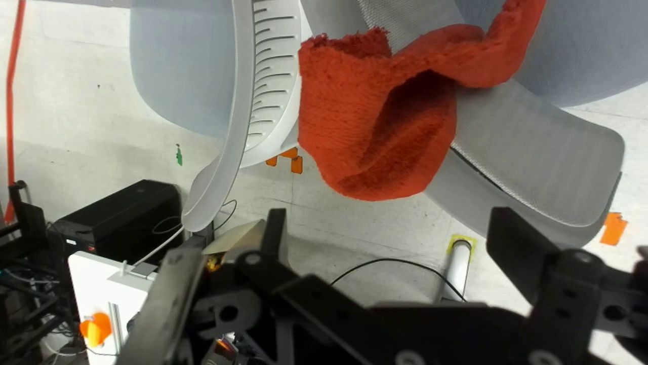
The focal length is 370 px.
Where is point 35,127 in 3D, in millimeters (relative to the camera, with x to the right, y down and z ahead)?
(-1345, -256, 1737)

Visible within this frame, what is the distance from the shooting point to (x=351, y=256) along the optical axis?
1.49 m

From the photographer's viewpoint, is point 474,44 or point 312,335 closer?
point 312,335

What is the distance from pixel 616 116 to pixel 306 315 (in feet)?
4.38

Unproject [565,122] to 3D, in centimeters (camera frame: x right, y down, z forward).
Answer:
(30.5, -7.5, 46.8)

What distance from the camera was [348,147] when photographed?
9.81 inches

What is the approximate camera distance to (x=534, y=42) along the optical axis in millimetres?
643

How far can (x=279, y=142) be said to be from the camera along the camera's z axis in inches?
33.36

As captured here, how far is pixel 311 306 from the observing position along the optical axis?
0.274 feet

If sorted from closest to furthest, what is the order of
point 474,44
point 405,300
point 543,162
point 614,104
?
1. point 474,44
2. point 543,162
3. point 614,104
4. point 405,300

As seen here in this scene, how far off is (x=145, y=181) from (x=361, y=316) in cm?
171.4

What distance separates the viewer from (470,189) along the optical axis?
322 mm

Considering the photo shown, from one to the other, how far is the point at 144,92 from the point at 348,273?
99.7 cm

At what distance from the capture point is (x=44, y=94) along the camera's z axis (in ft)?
5.41

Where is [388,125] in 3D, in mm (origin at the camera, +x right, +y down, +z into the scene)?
(51, -44, 286)

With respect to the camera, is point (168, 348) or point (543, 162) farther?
point (543, 162)

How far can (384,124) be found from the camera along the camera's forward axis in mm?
282

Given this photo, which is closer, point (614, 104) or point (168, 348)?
point (168, 348)

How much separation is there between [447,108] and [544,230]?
0.438 feet

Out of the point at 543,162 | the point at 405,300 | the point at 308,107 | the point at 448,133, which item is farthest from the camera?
the point at 405,300

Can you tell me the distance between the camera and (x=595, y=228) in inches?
13.28

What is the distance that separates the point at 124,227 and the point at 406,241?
102.3 centimetres

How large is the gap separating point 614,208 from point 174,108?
133.5 centimetres
